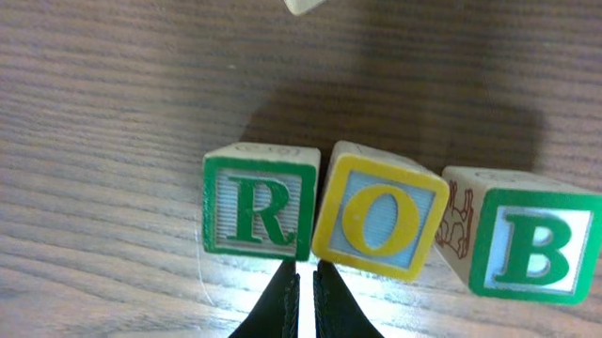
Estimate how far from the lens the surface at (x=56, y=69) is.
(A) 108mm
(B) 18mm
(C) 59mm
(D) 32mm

A

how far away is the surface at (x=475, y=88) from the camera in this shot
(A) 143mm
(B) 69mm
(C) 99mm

C

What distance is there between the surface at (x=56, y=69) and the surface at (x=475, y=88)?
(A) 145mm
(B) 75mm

A

